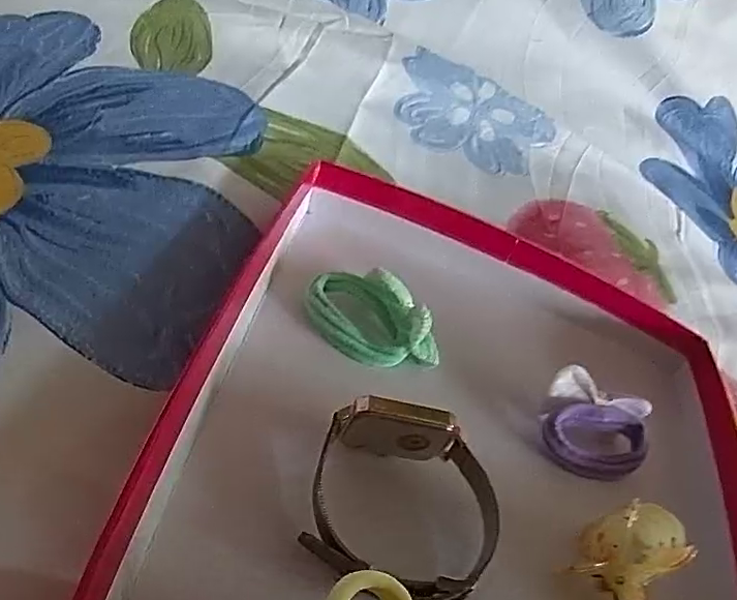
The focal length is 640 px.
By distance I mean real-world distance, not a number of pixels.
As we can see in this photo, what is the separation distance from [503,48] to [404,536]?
16.05 inches

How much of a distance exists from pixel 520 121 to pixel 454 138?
56mm

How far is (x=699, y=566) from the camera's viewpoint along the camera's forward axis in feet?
0.706

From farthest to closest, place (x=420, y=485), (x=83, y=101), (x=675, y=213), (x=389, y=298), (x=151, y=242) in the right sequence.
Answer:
(x=675, y=213) → (x=83, y=101) → (x=389, y=298) → (x=151, y=242) → (x=420, y=485)

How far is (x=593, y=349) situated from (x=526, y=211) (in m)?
0.112

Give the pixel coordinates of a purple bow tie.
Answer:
(595, 422)

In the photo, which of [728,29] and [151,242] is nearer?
[151,242]

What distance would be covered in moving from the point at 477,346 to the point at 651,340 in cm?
10.8

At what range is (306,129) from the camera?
33.1cm

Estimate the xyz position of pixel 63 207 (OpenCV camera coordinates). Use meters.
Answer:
(-0.111, -0.040, 0.220)

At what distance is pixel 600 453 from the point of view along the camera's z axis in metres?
0.234

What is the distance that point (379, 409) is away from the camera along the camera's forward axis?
18.6 centimetres

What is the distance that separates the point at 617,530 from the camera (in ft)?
0.578

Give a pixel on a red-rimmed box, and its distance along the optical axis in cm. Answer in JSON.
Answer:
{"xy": [195, 482], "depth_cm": 16.8}

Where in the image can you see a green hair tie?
(373, 319)

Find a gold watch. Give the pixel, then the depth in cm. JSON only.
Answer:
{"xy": [404, 489], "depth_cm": 19.3}

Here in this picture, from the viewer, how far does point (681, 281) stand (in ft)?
1.247

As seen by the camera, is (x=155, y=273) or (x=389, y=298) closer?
(x=155, y=273)

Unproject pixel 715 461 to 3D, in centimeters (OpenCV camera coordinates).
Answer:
(15.5, 6.1, 24.8)

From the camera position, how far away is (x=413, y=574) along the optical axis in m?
0.171

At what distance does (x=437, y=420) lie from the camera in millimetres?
188
